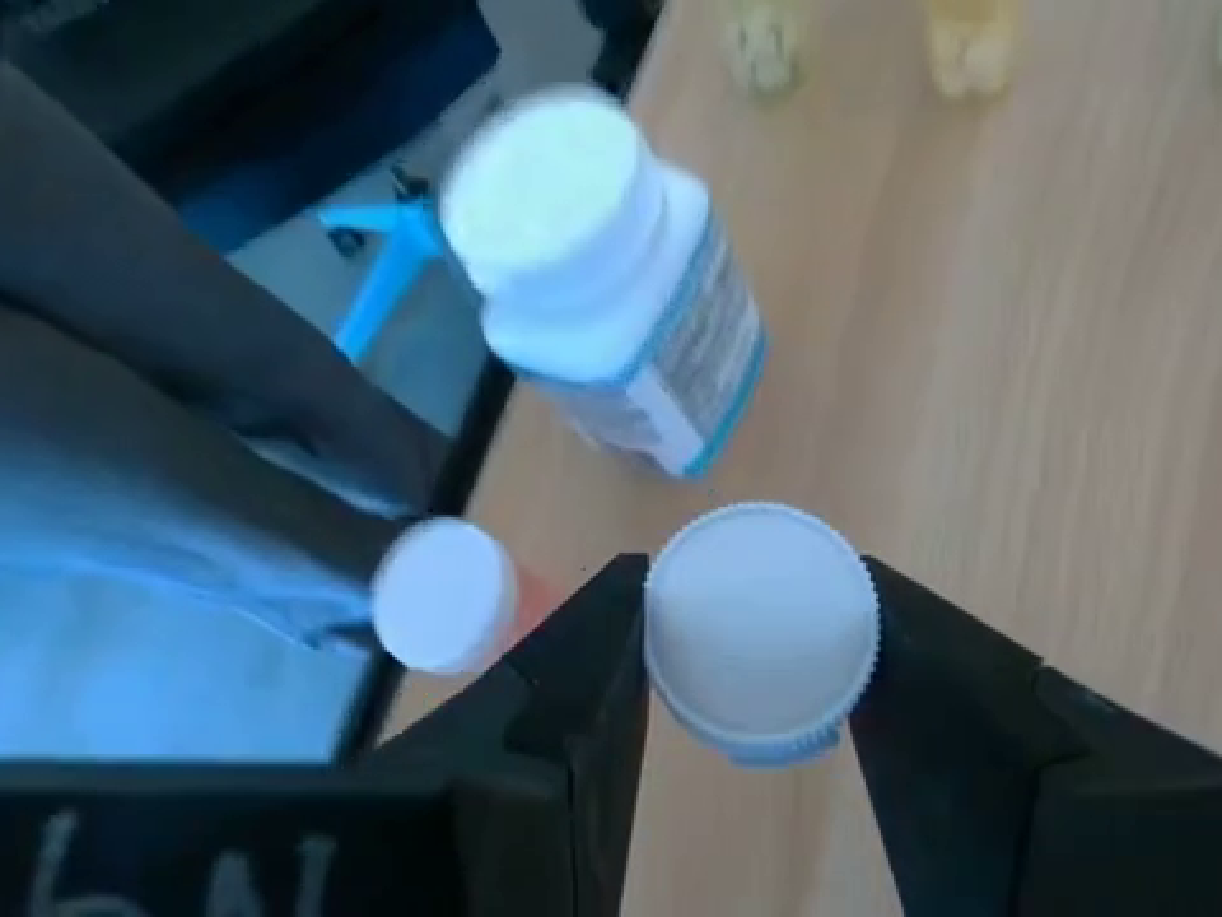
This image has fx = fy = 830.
If the frame were rotated by one half-turn, where would the small white bottle at (762, 627) sit relative to the white cap at (444, 592), right or left?
Answer: left
If the robot finishes with the small white bottle at (762, 627) and moves on to the white cap at (444, 592), is its sideways motion in the image to the right or left?
Answer: left
If a sensor reports each object's distance from the lens in meters, which reading would be higher, the small white bottle at (762, 627) or the chunky white bottle at (609, 276)?
Answer: the chunky white bottle
